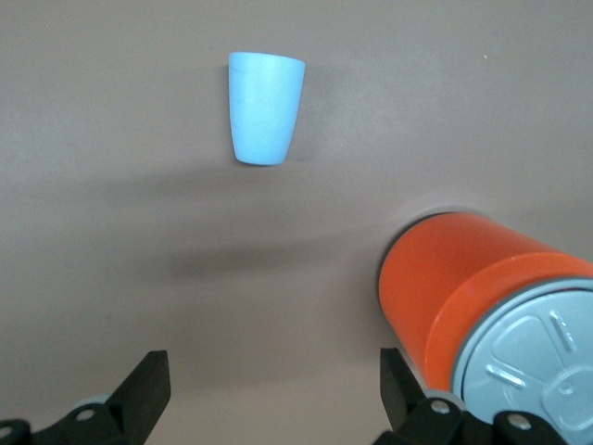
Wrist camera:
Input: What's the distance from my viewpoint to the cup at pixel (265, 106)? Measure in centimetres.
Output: 36 cm.
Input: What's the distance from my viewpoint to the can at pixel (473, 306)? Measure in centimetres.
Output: 27 cm.
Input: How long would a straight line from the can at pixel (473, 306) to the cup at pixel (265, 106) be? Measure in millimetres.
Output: 260 mm.
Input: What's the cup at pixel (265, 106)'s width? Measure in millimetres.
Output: 71 mm.
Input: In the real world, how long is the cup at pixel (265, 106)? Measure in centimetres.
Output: 11 cm.
